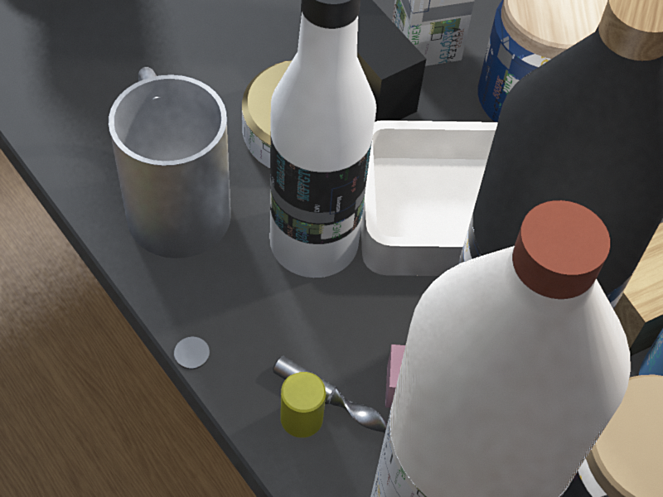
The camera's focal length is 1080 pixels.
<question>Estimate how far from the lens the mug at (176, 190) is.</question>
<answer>65.5 centimetres.</answer>
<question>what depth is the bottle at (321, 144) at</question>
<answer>59.9 centimetres.</answer>
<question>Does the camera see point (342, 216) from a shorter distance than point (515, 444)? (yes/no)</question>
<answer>No.</answer>
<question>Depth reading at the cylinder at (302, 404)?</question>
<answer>62.2 centimetres.</answer>
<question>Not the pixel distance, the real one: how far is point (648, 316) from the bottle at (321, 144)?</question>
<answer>22.7 centimetres.</answer>
